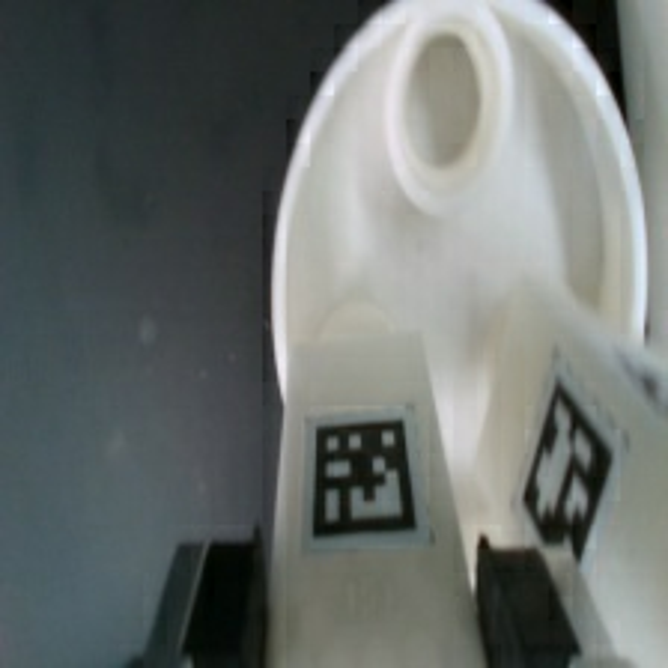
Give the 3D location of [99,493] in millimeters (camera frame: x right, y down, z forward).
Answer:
(-96, 37, 190)

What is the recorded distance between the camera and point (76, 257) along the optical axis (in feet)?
0.577

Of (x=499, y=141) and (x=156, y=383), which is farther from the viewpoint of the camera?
(x=156, y=383)

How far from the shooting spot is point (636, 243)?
0.451 ft

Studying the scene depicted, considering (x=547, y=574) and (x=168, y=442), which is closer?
(x=547, y=574)

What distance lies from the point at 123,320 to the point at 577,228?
0.159m

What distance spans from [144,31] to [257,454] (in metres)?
0.093

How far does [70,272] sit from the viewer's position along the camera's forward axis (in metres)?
0.177

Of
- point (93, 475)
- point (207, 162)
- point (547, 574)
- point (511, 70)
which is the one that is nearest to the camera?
point (547, 574)

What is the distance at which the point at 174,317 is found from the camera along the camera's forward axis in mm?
175

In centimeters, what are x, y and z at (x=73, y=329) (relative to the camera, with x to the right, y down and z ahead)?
(-10.1, 0.0, 18.0)

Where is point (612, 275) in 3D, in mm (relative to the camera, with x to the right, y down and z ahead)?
(85, -9, 146)

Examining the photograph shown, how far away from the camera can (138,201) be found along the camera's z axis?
16.9 cm

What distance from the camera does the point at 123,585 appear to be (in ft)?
0.643

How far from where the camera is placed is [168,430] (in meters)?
0.182

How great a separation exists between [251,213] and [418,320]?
6.2 cm

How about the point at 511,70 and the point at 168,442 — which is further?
the point at 168,442

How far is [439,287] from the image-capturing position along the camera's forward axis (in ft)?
0.514

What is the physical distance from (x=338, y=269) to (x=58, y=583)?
14.5 centimetres

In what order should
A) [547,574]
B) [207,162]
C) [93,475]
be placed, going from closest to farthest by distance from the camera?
1. [547,574]
2. [207,162]
3. [93,475]

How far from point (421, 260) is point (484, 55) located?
0.040 meters

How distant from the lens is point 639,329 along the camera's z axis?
5.62 inches
